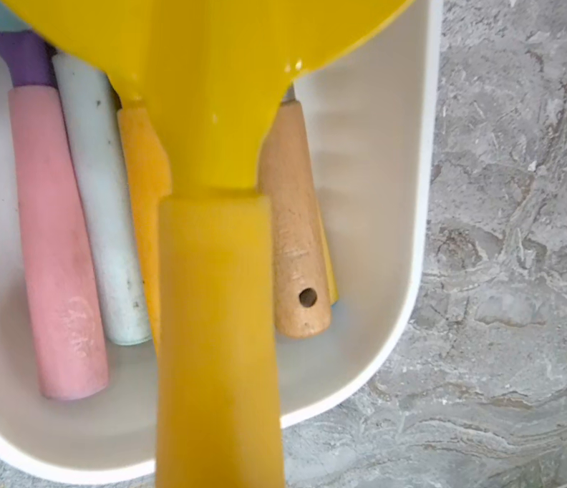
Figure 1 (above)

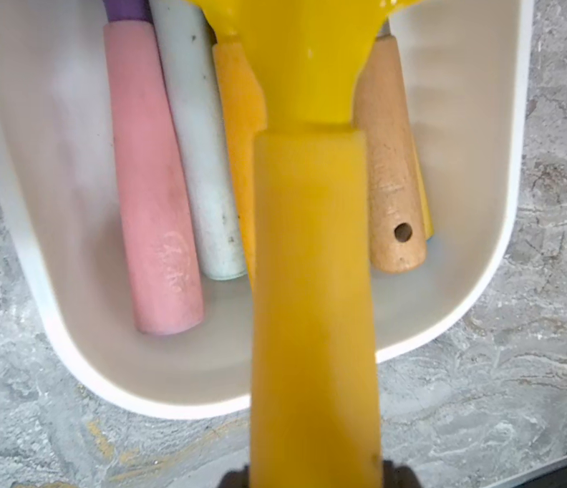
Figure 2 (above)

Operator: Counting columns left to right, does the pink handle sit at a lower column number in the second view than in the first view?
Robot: no
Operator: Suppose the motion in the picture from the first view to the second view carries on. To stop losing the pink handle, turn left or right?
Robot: right
